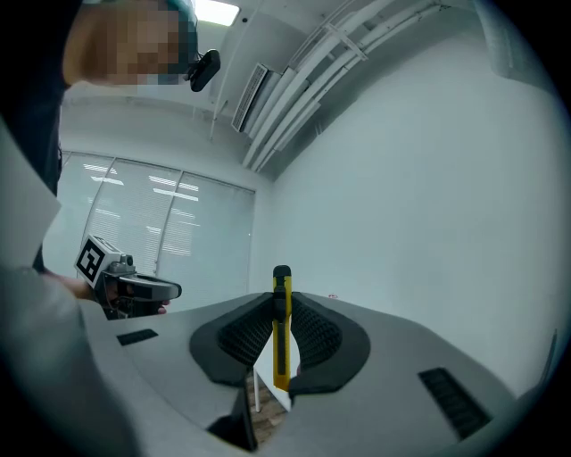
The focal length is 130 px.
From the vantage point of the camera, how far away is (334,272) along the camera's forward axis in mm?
942

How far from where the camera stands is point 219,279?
1533mm

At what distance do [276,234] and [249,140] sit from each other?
1.925 m

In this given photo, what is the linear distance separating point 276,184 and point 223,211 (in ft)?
3.213

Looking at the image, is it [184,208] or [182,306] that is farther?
[184,208]

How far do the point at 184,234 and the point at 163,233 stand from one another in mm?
262

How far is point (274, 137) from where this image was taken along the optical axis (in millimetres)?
1605

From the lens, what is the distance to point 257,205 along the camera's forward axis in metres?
2.080

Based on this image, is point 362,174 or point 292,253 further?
point 292,253

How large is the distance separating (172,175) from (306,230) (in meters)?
1.959

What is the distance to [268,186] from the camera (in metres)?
2.290

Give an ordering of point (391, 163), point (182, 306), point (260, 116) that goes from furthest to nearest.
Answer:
1. point (260, 116)
2. point (182, 306)
3. point (391, 163)

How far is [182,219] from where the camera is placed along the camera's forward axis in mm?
1482

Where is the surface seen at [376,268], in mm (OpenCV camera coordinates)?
(538, 247, 693)

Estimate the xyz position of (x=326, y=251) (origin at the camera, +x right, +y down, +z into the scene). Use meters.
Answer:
(0.335, 0.198, 1.046)

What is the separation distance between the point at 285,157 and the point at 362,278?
2.146m

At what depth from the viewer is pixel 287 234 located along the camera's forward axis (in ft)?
5.221

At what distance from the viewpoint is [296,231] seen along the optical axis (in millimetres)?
1459

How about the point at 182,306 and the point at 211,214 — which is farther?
the point at 211,214

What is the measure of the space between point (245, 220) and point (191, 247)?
82.3 centimetres

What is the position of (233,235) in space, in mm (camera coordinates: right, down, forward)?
(-714, 119, 1781)

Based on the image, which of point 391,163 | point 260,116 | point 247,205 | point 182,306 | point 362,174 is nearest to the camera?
point 391,163

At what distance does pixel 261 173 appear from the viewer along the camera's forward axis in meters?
2.300
